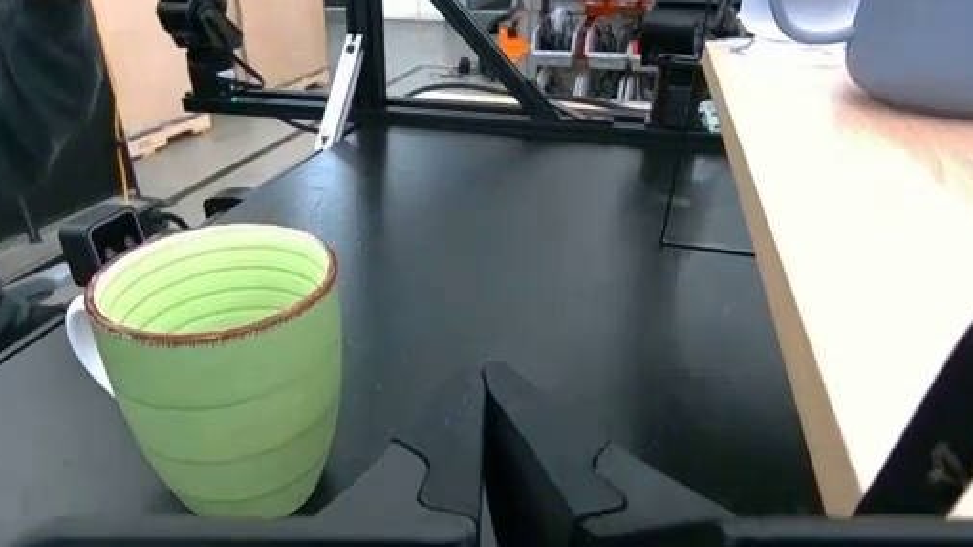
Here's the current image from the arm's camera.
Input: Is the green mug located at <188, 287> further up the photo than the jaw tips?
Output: Yes.
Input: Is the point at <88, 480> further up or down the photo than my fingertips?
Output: In the photo, the point at <88, 480> appears further down.
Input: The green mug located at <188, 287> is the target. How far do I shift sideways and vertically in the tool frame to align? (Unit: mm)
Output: The gripper should go 107 mm to the left and 39 mm down.
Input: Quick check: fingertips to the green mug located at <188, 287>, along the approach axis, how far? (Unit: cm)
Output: About 14.7 cm, forward only.
